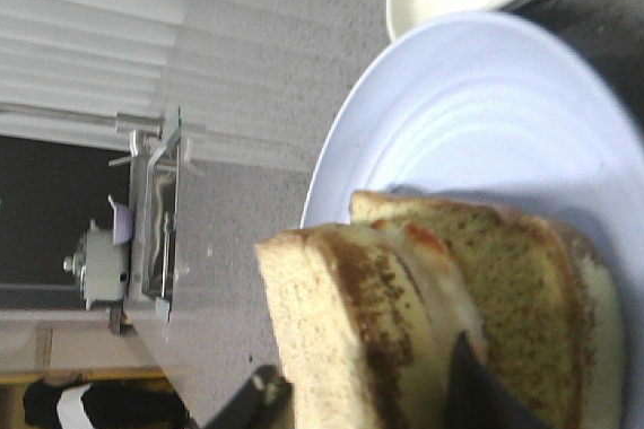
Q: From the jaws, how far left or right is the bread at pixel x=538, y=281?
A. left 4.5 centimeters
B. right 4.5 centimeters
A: B.
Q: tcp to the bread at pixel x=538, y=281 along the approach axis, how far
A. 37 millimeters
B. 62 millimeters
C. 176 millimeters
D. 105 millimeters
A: A.
